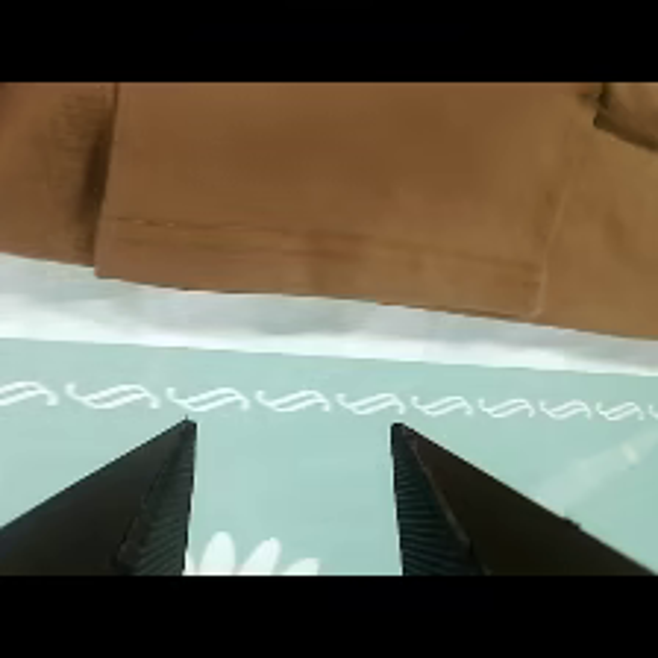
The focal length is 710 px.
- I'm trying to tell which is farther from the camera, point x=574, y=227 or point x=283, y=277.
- Point x=574, y=227
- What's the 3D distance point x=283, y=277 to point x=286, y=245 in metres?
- 0.011 metres
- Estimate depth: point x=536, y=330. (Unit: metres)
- 0.316 metres
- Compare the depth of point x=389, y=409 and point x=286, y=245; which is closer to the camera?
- Point x=286, y=245
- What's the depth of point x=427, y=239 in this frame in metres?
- 0.267 metres
